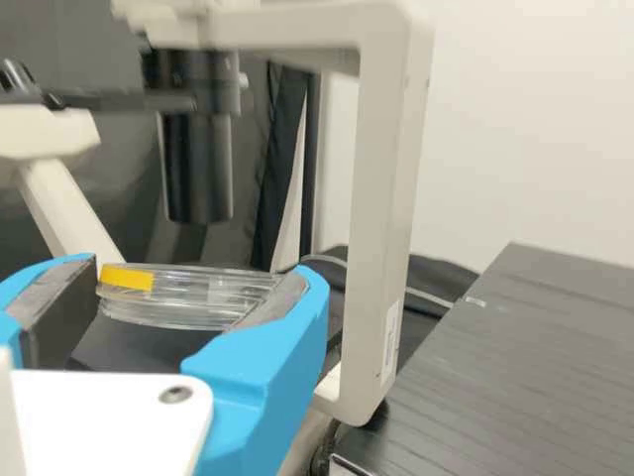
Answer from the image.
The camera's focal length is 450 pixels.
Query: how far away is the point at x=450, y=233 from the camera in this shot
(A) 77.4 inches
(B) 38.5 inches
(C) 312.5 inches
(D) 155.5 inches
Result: B
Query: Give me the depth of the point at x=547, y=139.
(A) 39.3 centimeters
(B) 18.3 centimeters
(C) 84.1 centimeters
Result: C
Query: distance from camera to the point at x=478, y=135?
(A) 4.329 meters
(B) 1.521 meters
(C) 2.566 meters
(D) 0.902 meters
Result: D
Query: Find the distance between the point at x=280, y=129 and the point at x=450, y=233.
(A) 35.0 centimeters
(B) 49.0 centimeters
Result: B
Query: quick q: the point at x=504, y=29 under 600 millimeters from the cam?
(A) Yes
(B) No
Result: B
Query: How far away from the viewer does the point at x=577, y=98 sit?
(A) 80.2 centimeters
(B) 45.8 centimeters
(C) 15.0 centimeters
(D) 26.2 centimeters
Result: A
